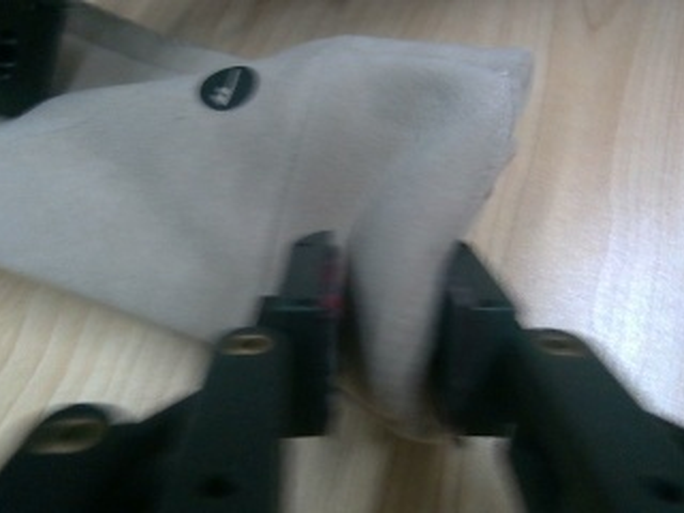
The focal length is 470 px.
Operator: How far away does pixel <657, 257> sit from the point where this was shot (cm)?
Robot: I'd estimate 11.1 cm.
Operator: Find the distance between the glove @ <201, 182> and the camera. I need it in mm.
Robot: It's about 125 mm away.
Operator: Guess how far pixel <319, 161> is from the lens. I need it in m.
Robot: It's about 0.116 m away.
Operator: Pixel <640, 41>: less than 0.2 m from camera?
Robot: Yes.
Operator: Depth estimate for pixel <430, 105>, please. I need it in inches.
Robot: Estimated at 4.6 in.
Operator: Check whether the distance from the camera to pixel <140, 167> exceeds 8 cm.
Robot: Yes.
